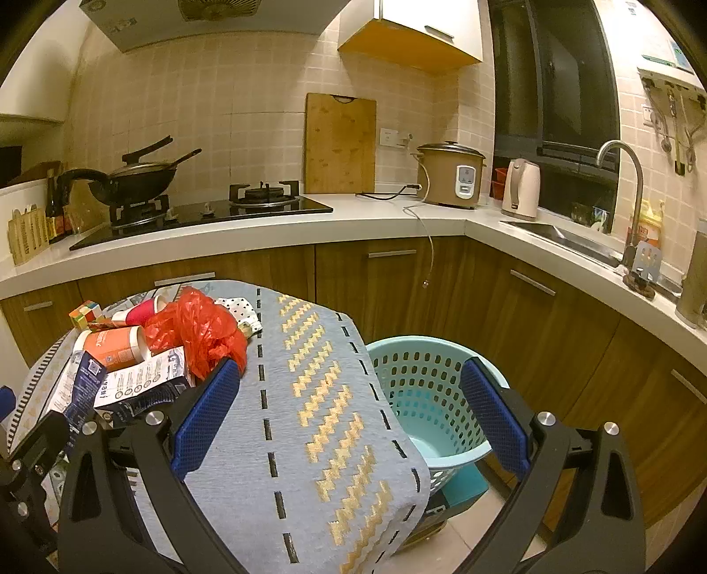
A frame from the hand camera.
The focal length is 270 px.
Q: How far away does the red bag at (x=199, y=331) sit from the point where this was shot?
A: roughly 248 mm
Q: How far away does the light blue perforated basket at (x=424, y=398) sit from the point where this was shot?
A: roughly 506 mm
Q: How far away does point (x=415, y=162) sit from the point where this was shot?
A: roughly 1225 mm
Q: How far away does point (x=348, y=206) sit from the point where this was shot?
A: roughly 785 mm
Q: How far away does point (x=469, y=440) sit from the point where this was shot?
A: roughly 399 mm
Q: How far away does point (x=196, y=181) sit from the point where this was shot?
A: roughly 887 mm
